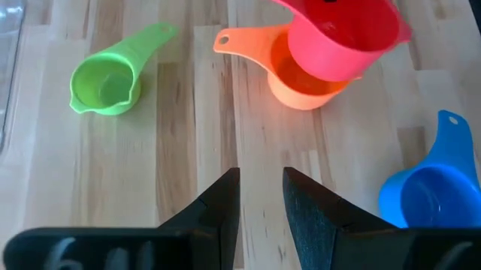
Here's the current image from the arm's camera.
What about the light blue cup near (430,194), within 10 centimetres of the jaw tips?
no
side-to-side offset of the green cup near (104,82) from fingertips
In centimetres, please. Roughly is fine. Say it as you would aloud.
left by sixteen centimetres
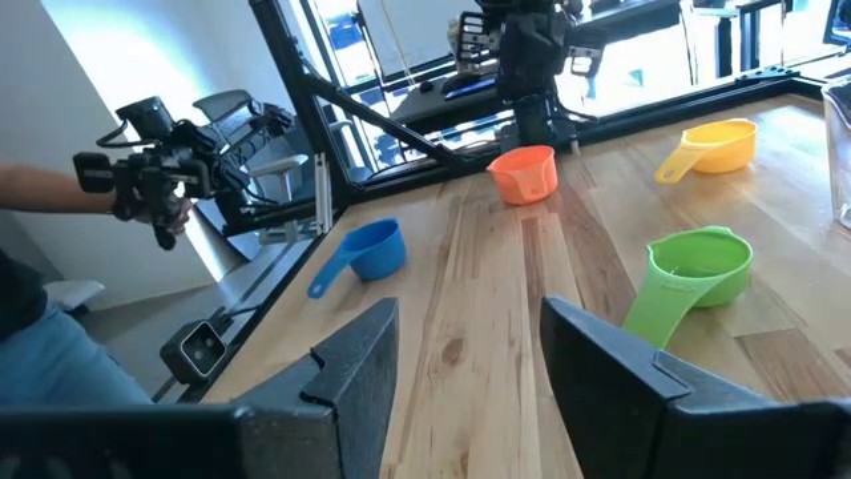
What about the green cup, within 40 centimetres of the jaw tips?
yes
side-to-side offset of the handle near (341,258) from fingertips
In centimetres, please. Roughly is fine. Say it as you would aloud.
left by twelve centimetres
